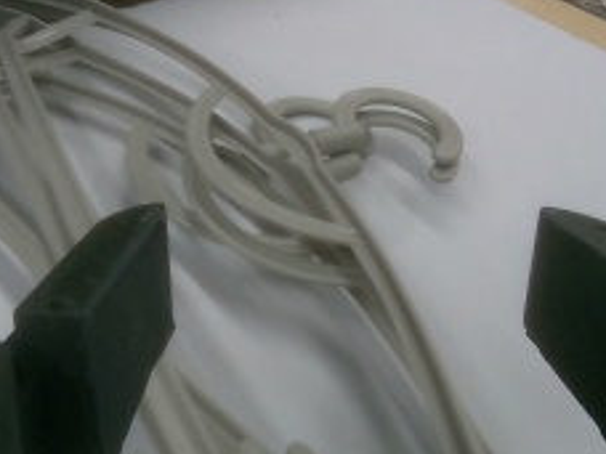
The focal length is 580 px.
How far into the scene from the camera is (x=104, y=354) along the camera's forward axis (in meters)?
0.07

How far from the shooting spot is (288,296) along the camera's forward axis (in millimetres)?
241

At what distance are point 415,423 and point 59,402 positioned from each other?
0.16 metres

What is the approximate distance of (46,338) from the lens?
0.220 feet

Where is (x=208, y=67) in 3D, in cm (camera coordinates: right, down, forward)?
(-5.1, -8.7, 31.2)

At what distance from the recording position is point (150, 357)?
8.9cm

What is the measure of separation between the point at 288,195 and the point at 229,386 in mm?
88

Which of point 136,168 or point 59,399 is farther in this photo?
point 136,168

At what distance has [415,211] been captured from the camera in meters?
0.28

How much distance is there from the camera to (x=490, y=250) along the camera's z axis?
0.881 ft

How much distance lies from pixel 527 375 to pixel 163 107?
0.22 meters

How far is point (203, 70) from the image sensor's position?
0.31 m

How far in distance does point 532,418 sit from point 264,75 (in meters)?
0.24

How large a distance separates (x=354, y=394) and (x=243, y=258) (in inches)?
2.98

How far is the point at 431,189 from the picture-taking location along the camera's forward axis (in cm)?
29.3

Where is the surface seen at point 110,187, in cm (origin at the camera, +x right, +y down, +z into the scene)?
(-9.2, -1.9, 27.5)

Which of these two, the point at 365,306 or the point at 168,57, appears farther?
the point at 168,57

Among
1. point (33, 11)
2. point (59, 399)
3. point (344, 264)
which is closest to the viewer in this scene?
point (59, 399)

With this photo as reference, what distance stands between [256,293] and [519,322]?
110 millimetres

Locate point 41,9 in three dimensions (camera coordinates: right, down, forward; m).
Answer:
(-0.154, -0.128, 0.331)

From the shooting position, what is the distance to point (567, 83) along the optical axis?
374 mm

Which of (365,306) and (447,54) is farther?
(447,54)

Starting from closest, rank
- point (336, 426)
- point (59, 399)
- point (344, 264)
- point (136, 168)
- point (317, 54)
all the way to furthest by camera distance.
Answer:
1. point (59, 399)
2. point (336, 426)
3. point (344, 264)
4. point (136, 168)
5. point (317, 54)
